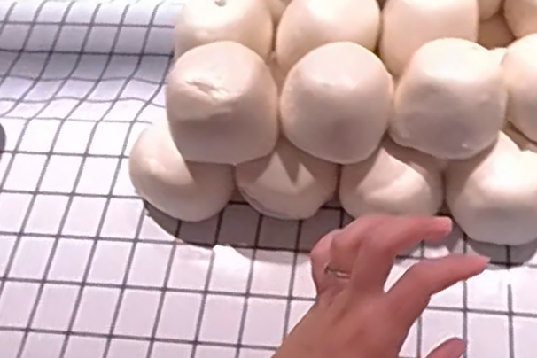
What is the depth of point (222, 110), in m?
0.497
